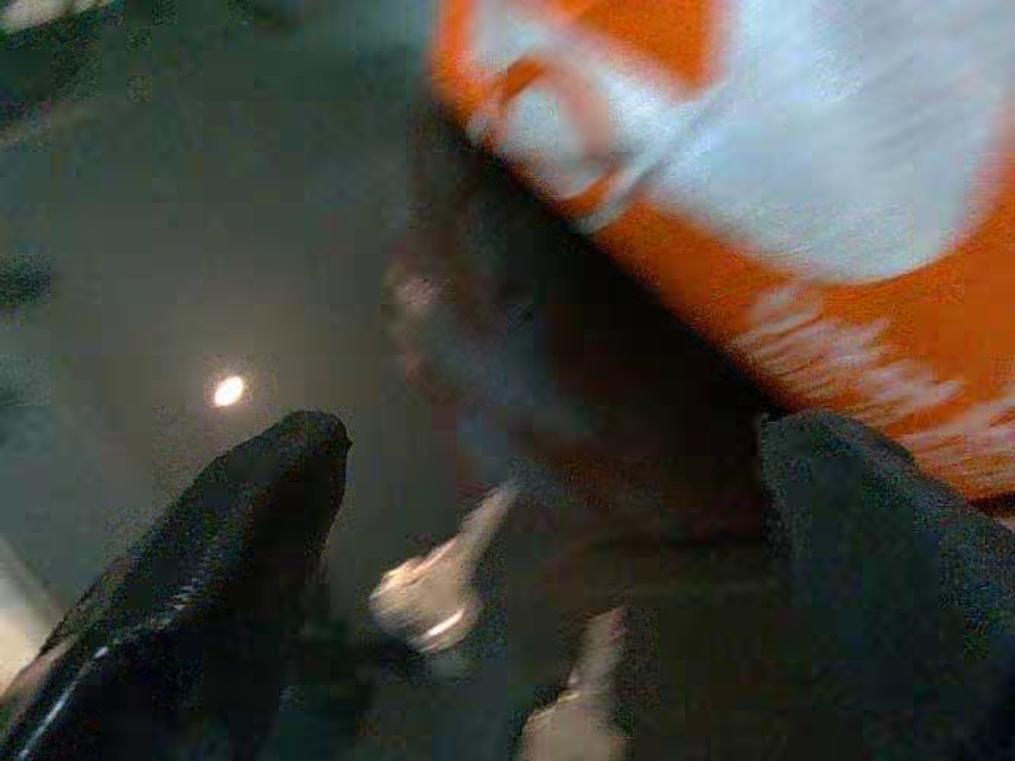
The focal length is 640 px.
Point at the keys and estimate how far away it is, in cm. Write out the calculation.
Position in the image: (432, 590)
Edges: (404, 638), (502, 488)
Apparent size = √((502 - 404)² + (638 - 488)²) = 179 px
Actual size ≈ 5.4 cm
Depth = focal length · actual size / apparent size = 640 · 5.4 / 179 = 19.3 cm
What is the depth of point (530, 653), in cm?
19.5
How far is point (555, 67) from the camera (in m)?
0.168
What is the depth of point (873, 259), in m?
0.144
